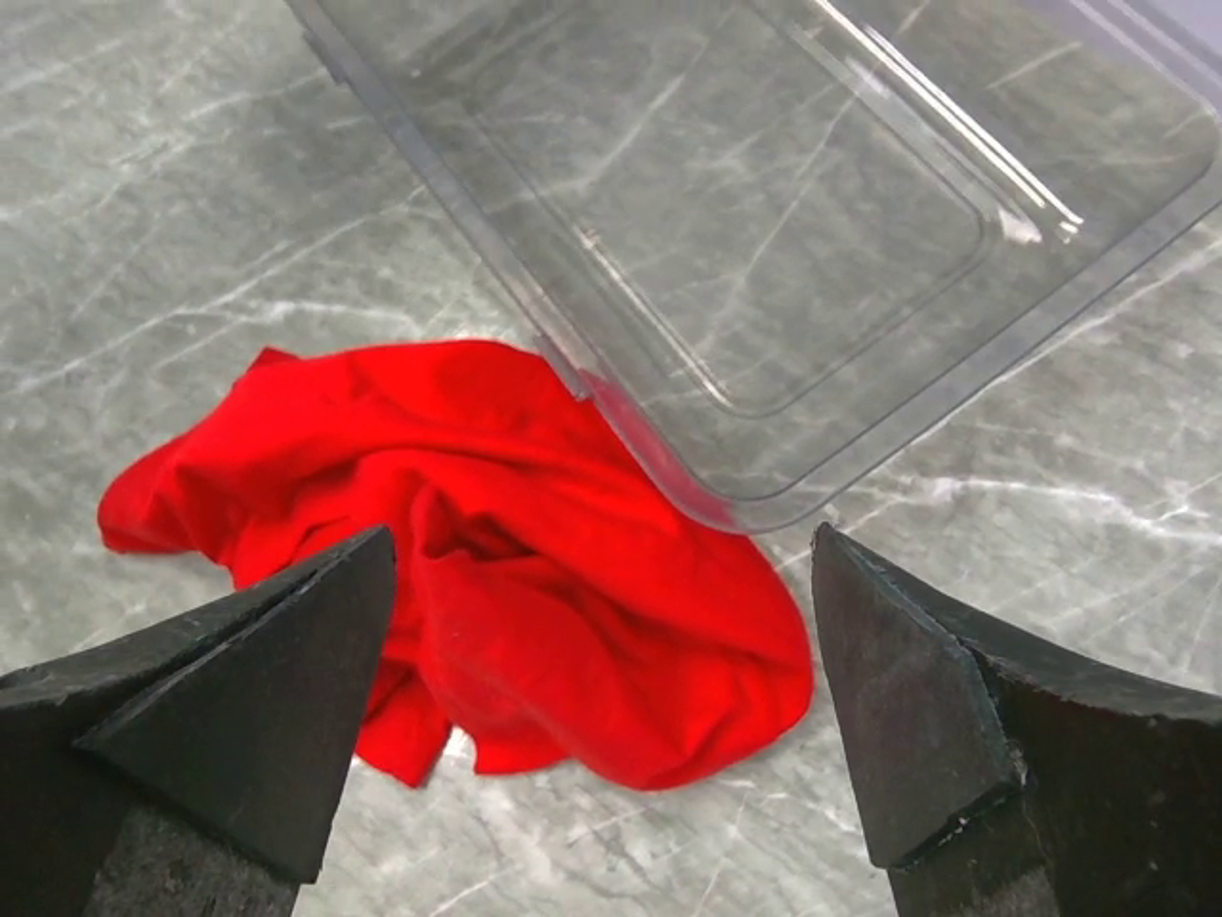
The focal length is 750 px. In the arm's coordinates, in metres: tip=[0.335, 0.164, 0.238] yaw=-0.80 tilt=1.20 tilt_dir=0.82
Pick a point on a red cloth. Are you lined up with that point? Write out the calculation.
Red cloth: pixel (604, 631)
Where the gripper would land if lowered vertically: (661, 629)
Offset right in the picture: about -0.023 m
Offset up in the picture: about -0.001 m
Picture right, in the arm's axes = (cos(yaw), sin(yaw)) = (cos(-0.80), sin(-0.80)) = (0.697, -0.717)
Picture up, in the arm's axes = (-sin(yaw), cos(yaw)) = (0.717, 0.697)
Move = offset right * picture right + offset up * picture up = -0.023 * (0.697, -0.717) + (-0.001) * (0.717, 0.697) = (-0.017, 0.016) m
Goal = tip + move = (0.335, 0.164) + (-0.017, 0.016) = (0.318, 0.180) m
Distance to move = sqrt((-0.017)^2 + 0.016^2) = 0.023 m
Lined up (within 0.02 m)? 0.023 >= 0.02, so no
